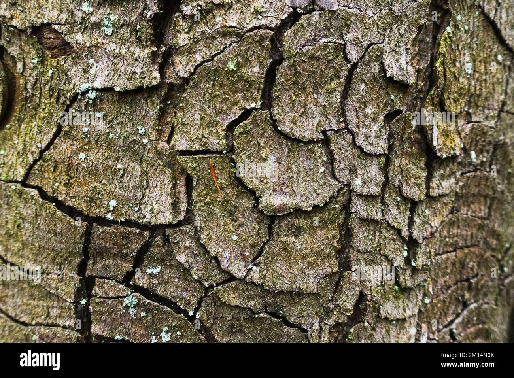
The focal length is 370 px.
Query: How far apart, point to point, are point column 310, row 259 and the cracked bark segment seen at column 116, row 163 in inches?
Result: 4.7
Query: how far is it point column 299, row 29 to point column 88, row 26
Report lengths in inches.
Result: 4.4
Query: Looking at this photo, what's the depth of the cracked bark segment seen at column 116, row 163 in inches?
Result: 8.0
Query: So how far away from us is point column 299, row 29 in this picture in inches?
Result: 7.7
Query: How far is point column 310, row 259 from me, looking through this camera in inches?
Result: 8.2
